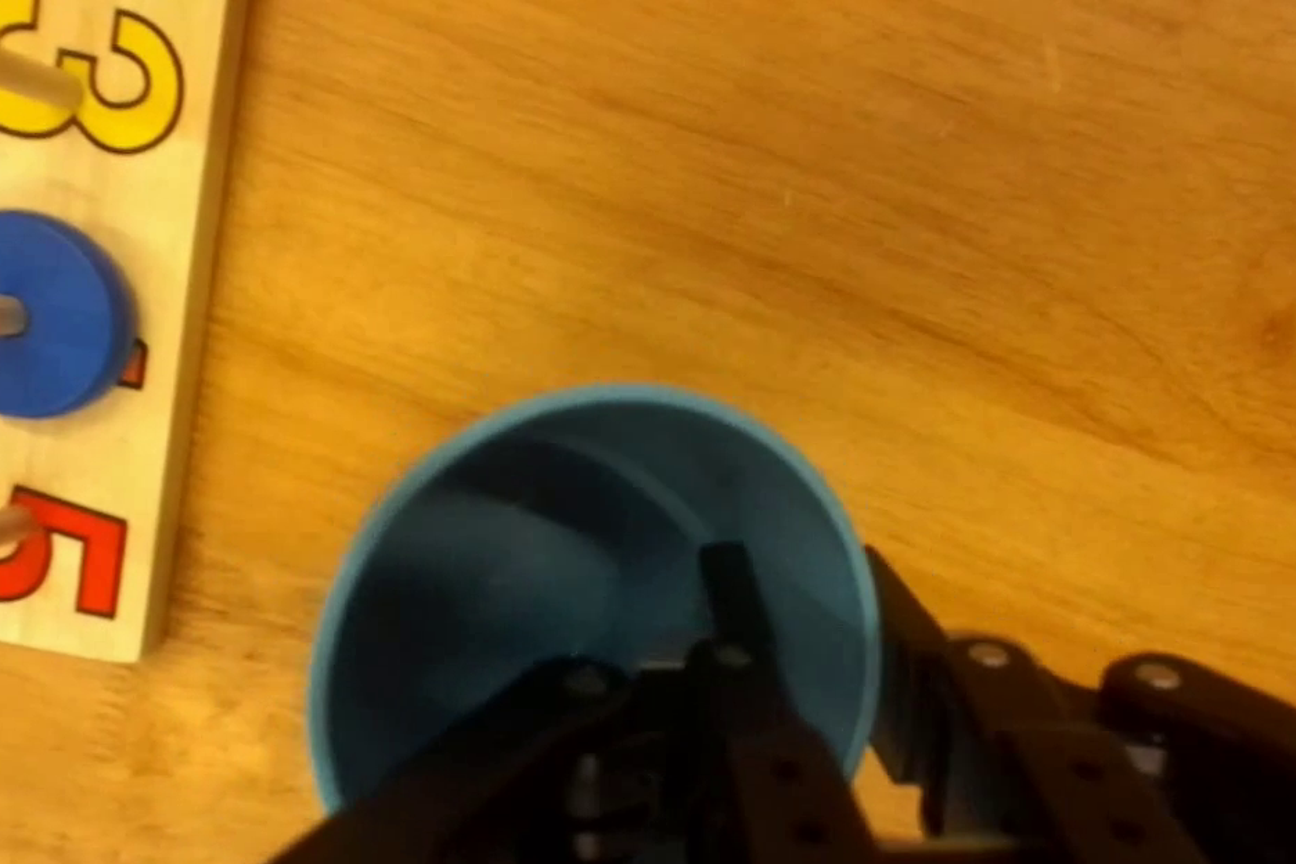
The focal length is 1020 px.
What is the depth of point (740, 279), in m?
0.212
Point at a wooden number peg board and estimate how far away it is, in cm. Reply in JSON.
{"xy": [96, 154], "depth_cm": 19.7}
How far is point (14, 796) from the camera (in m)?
0.232
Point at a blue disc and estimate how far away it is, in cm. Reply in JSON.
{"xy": [15, 254], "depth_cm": 19.2}
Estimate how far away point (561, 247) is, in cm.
21.1
